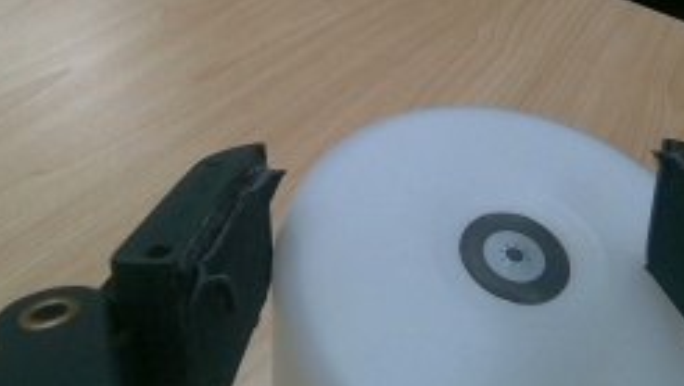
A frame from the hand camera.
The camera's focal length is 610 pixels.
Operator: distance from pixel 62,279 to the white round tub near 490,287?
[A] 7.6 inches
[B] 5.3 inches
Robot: A
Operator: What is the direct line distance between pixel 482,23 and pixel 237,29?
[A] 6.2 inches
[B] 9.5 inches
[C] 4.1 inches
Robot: A
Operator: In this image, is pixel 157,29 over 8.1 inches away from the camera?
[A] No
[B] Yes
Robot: B
